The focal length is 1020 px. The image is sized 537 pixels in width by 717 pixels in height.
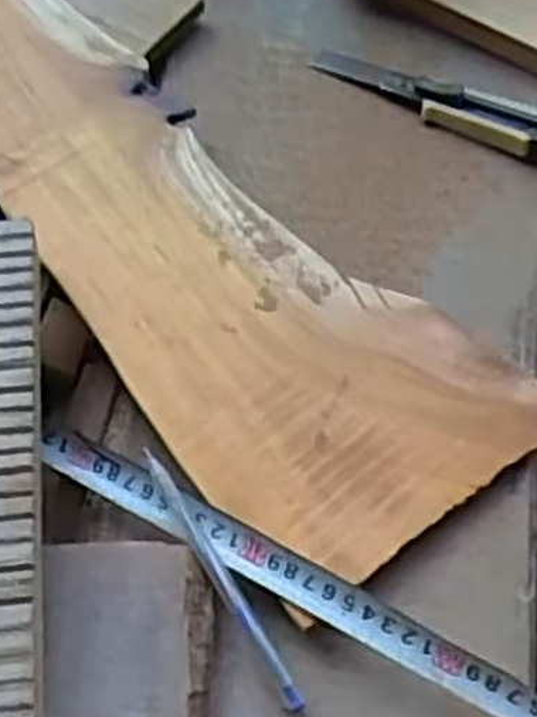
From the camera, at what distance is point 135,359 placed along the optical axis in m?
0.519

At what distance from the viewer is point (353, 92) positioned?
654 mm

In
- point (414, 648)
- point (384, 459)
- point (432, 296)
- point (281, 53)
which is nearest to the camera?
point (414, 648)

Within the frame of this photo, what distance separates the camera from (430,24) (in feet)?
2.255

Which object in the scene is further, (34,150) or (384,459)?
(34,150)

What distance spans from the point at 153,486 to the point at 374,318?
15.0cm

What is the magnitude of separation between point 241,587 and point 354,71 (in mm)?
353

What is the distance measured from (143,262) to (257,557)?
0.575 ft

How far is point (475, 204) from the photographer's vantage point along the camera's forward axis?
609 mm

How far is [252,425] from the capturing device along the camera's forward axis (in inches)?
19.91

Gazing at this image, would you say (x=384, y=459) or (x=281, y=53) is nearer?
(x=384, y=459)

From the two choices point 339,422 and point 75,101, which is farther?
point 75,101

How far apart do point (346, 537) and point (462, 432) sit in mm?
84

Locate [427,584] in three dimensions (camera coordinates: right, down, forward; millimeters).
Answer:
(75, 106, 482)

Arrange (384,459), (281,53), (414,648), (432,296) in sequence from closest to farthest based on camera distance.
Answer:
(414,648) < (384,459) < (432,296) < (281,53)

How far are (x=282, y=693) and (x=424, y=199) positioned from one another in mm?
304

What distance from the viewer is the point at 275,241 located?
0.561 metres

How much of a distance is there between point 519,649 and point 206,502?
158 millimetres

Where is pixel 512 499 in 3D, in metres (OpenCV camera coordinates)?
(0.120, 0.070, 0.507)

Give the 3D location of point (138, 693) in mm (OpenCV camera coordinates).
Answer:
(-56, 143, 433)

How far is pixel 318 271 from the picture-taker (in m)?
0.552

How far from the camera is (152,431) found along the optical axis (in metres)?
0.506

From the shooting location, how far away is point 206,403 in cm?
50.9
